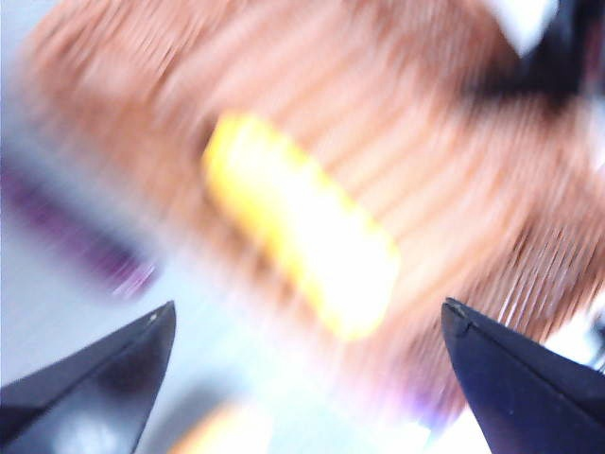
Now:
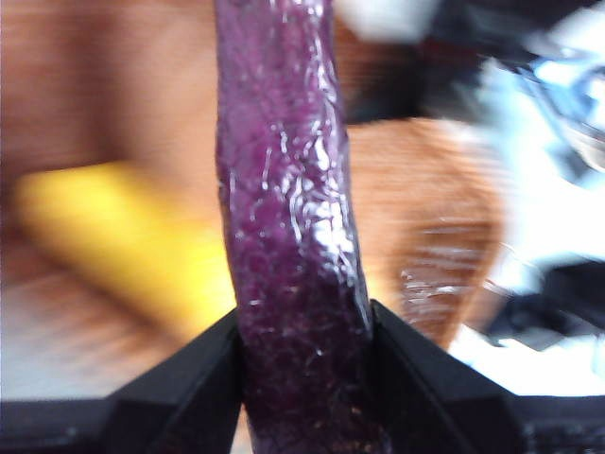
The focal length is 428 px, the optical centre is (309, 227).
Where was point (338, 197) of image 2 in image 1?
moved
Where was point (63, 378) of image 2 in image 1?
[174, 277]
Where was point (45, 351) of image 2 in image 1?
[163, 249]
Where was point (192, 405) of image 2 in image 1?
on the gripper
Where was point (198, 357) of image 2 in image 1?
on the gripper
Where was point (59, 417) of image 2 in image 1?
on the gripper
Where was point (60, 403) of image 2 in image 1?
on the gripper
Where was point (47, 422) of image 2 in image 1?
on the gripper
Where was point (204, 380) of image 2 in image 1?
on the gripper
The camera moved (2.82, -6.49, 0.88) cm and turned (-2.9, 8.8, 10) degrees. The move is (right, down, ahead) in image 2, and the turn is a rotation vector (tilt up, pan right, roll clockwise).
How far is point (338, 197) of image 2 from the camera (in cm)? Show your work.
Same point in image 1: it moved, so can't triangulate
Estimated depth: about 10.3 cm
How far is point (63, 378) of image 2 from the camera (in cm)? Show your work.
Same point in image 1: (174, 277)
Lens distortion: small
Without the rotation = (174, 277) rotated by (2.9, -8.8, -10) degrees = (109, 287)
Parallax in y = 287 - 378 = -91 px
Pixels from centre = 287 - 227 = 60 px
Depth = (focal length * move down - pixels from centre * move ahead) / parallax = (428 * (-6.49) - 60 * 0.88) / (-91) = (-2777.72 - 52.8) / (-91) = -2830.52 / (-91) = 31.1 cm
